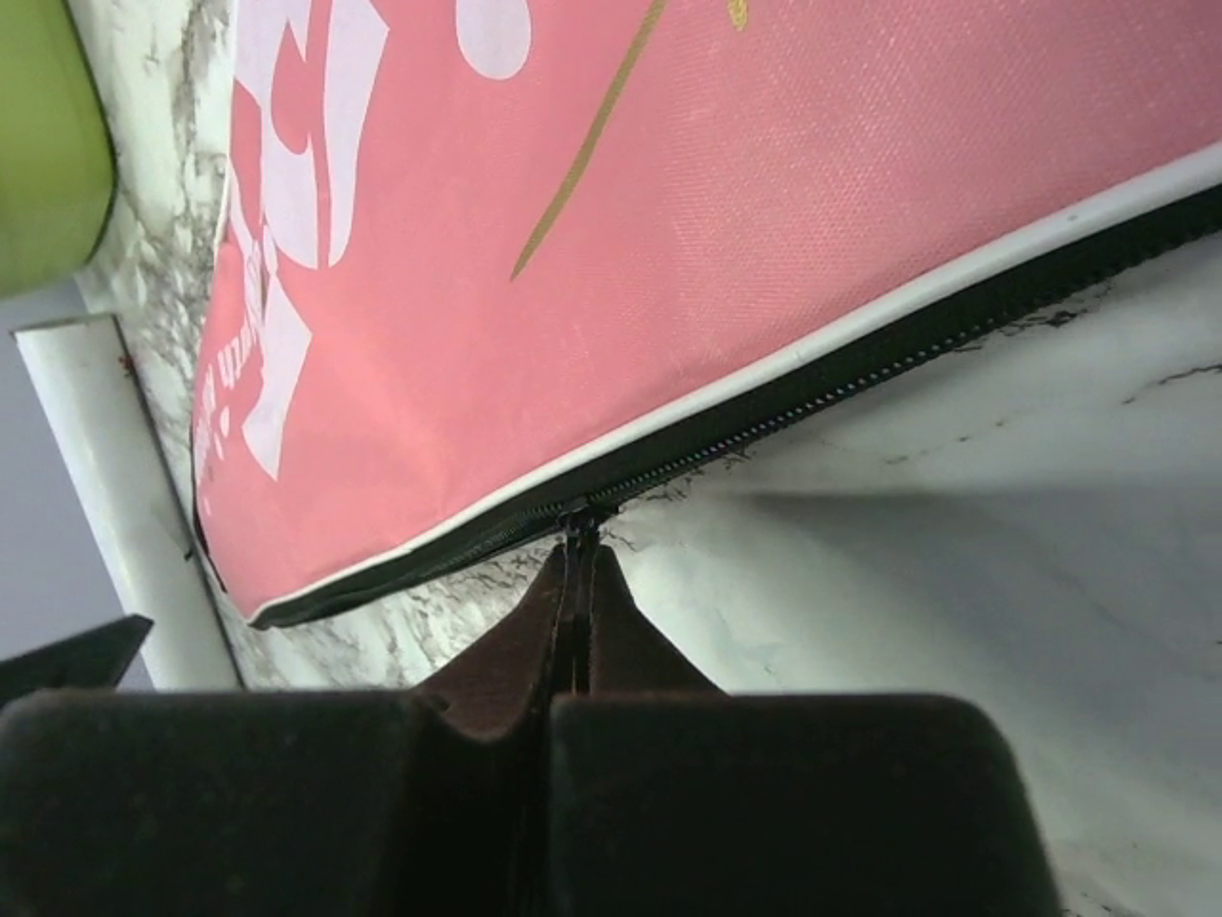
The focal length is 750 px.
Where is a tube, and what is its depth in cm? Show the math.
Position in the image: (123, 499)
Edge pixels: (88, 522), (173, 493)
Span in pixels = √((173 - 88)² + (522 - 493)²) = 90 px
Real span ≈ 7.1 cm
Depth = focal length · real span / span in pixels = 750 · 7.1 / 90 = 59.2 cm
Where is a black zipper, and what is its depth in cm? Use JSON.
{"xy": [898, 344], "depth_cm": 9.3}
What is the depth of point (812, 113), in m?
0.088
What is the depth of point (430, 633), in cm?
30.2
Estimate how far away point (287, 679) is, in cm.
54.5
